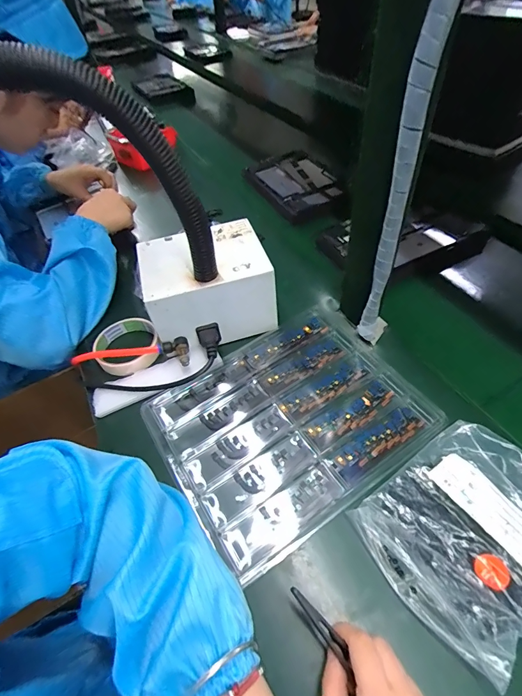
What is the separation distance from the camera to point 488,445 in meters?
0.35

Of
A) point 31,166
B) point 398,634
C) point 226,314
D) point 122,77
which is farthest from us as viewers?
point 122,77

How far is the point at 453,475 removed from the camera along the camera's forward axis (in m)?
0.34

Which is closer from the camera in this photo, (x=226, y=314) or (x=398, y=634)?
(x=398, y=634)

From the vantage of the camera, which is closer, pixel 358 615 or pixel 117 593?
pixel 117 593

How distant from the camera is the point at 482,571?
0.985ft

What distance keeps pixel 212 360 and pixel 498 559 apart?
1.095 ft

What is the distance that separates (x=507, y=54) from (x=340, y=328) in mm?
608

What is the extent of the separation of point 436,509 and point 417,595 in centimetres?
7.4

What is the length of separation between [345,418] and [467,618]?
0.631 feet

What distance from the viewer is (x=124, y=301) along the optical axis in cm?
56.2

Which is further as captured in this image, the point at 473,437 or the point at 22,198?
the point at 22,198

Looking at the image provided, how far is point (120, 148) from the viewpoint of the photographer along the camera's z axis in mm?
894

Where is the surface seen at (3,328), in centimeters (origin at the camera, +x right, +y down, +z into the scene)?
(-32.0, -2.4, 44.9)

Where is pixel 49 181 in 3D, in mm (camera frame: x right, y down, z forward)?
(-425, -335, 726)

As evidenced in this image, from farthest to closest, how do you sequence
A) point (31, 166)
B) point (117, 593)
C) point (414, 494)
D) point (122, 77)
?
1. point (122, 77)
2. point (31, 166)
3. point (414, 494)
4. point (117, 593)

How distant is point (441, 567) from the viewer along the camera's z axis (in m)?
0.29

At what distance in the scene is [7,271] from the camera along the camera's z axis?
46.5 cm

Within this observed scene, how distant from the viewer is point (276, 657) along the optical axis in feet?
0.93

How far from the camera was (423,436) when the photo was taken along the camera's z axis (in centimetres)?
38.1

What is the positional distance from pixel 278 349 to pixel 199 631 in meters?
0.31

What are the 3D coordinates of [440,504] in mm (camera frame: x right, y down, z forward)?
(167, 145, 334)

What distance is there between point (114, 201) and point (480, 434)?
632 millimetres
